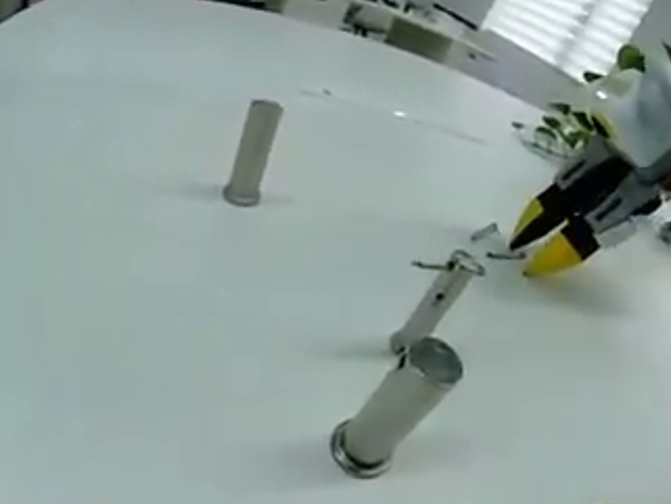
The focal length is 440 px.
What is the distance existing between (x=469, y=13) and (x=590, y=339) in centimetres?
441.6

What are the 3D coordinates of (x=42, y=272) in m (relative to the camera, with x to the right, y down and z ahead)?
(-0.140, 0.004, 0.179)

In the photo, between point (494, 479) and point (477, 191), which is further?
point (477, 191)

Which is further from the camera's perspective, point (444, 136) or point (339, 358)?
point (444, 136)

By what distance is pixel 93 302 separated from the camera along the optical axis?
0.585ft

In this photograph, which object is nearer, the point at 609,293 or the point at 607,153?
the point at 607,153

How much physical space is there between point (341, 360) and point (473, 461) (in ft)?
0.259

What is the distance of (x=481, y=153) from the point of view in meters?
0.562

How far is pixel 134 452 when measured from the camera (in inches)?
5.28

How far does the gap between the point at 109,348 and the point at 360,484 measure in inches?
4.60

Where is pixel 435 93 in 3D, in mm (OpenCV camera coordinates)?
(181, -298, 767)

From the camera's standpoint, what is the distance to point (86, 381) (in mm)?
148

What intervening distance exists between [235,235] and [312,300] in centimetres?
6.0

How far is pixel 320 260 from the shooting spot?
25.7 cm

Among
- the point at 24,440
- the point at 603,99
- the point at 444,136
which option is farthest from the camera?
the point at 444,136

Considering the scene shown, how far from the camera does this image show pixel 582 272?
1.312ft

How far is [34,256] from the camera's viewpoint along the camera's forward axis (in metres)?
0.185

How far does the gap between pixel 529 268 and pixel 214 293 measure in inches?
9.81

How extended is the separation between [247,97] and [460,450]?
379 mm

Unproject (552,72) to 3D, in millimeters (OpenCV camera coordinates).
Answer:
(1622, -1438, 2902)

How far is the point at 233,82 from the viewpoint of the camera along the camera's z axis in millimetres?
448

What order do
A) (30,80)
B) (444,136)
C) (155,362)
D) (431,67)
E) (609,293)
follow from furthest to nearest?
(431,67)
(444,136)
(609,293)
(30,80)
(155,362)

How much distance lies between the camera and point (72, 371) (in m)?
0.148
